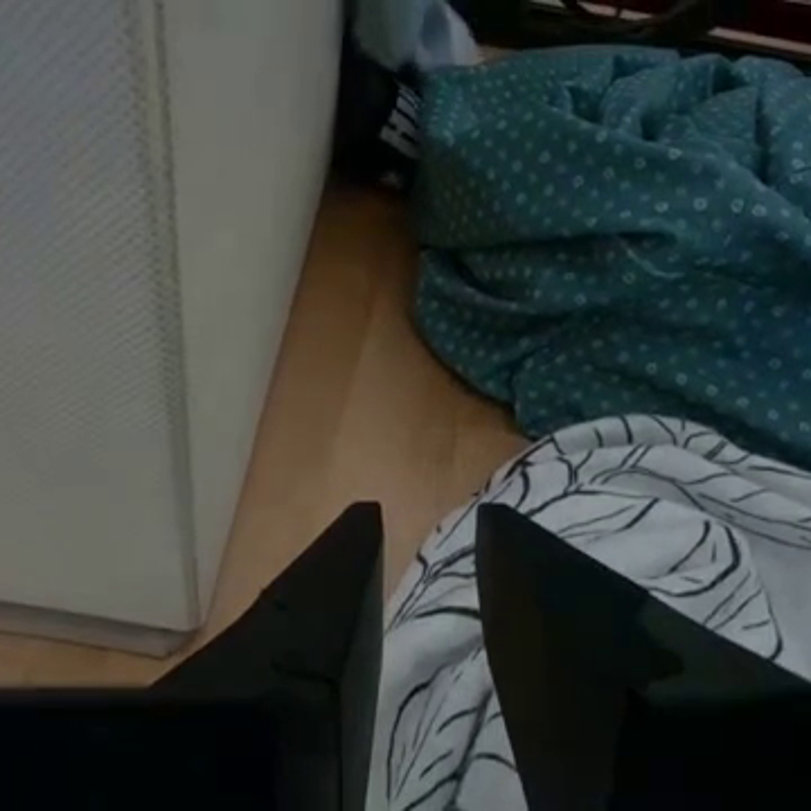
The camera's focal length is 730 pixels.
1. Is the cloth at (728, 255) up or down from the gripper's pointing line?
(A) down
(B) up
(B) up
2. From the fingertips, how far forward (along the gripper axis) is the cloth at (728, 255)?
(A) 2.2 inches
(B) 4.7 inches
(B) 4.7 inches
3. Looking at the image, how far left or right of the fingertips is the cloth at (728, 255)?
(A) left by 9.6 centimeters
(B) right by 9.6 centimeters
(B) right by 9.6 centimeters
